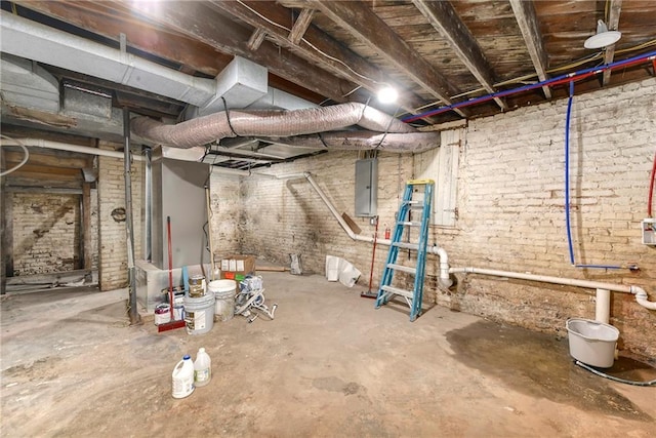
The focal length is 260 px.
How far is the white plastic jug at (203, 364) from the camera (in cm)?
196.7
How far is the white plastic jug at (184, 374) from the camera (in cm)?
183.0
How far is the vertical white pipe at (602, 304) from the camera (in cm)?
242.8
